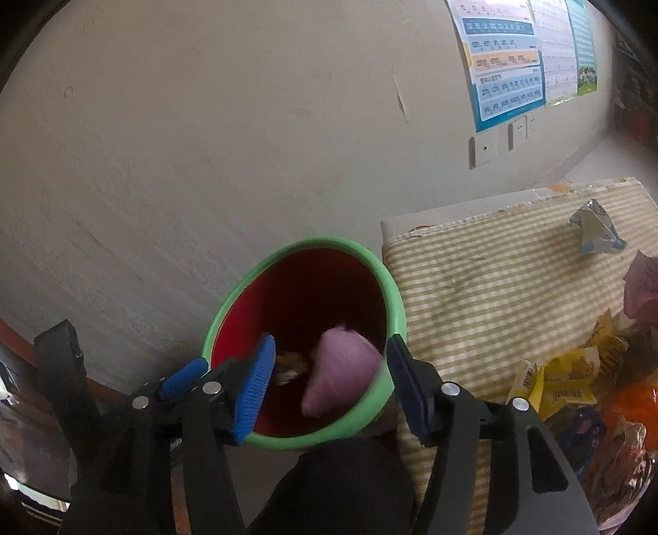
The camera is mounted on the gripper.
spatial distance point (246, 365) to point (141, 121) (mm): 382
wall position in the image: (206, 144)
